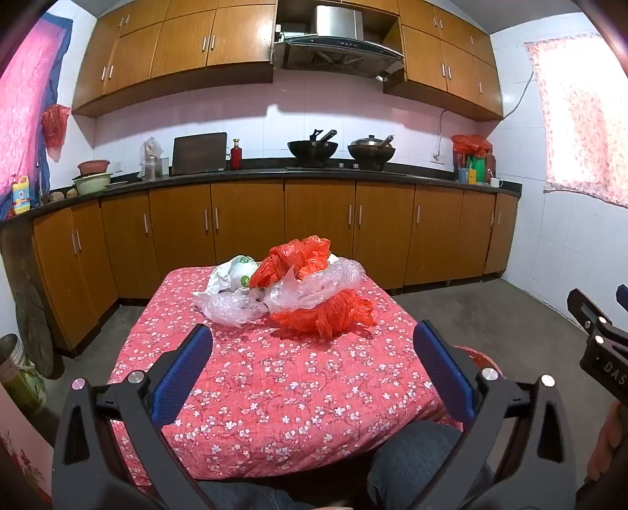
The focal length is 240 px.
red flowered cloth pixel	(274, 392)
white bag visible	Yes
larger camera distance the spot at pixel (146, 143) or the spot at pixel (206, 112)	The spot at pixel (206, 112)
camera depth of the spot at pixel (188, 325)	40.1 centimetres
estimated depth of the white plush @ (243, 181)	Not found
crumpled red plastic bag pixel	(326, 314)
